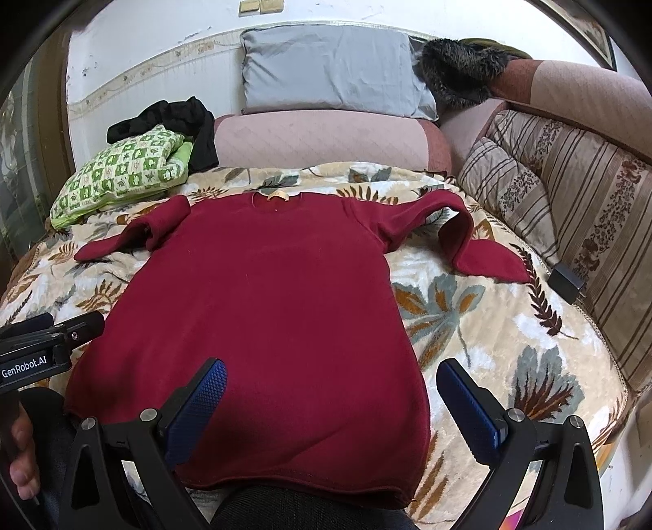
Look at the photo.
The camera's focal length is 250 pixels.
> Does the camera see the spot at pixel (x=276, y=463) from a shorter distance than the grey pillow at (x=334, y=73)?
Yes.
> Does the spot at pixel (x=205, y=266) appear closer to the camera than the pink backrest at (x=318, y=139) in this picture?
Yes.
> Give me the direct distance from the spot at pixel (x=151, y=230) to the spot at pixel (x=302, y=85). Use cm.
64
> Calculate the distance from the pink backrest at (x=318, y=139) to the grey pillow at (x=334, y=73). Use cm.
27
